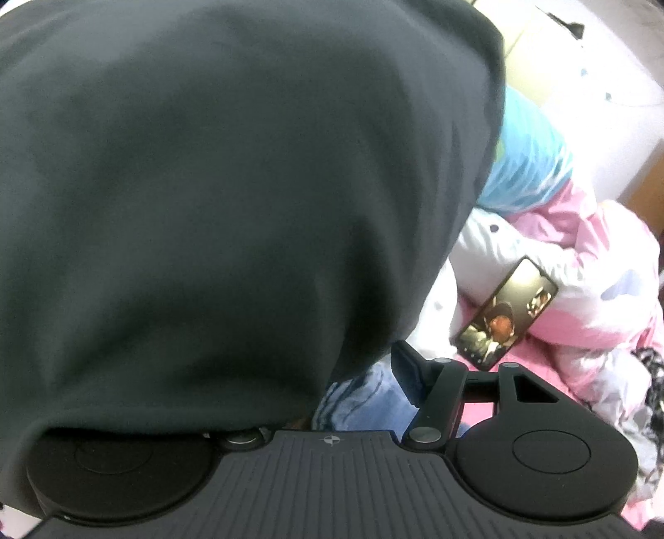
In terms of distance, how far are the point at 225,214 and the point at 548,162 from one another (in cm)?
51.5

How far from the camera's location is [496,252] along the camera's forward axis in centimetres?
35.4

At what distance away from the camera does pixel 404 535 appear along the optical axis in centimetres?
3.5

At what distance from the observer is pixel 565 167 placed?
0.402 metres

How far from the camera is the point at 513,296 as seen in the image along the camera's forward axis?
0.337m

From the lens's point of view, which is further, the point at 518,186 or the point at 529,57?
the point at 529,57

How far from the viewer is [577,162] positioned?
42.2 centimetres

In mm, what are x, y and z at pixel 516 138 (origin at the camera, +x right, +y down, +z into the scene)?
(251, -184, 331)

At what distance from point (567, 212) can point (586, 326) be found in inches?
9.06

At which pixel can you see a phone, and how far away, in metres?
(506, 312), 0.343 metres

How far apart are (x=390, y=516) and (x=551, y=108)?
2017 mm

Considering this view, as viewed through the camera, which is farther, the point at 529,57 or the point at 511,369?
the point at 529,57

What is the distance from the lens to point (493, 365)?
14.04 inches

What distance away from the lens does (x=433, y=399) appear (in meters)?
0.074

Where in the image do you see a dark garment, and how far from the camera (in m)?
[228, 187], 0.056 m

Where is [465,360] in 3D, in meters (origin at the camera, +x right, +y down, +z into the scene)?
(0.174, 0.110, 0.362)

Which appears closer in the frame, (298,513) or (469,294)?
(298,513)

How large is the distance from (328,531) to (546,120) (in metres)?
0.564

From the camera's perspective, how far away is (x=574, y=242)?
43.2 cm
